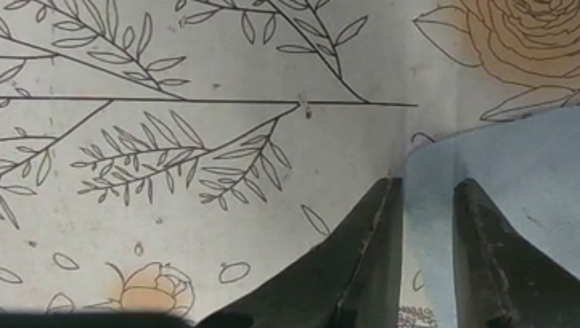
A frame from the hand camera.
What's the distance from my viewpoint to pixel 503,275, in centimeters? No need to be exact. Approx. 9 cm.
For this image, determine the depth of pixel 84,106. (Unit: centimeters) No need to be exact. Approx. 16 cm.
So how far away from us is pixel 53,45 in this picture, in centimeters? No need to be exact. Approx. 15 cm.
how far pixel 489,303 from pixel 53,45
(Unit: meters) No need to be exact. Approx. 0.11 m.
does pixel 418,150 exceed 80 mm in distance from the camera Yes.
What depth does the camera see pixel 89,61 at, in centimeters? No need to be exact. Approx. 15 cm.
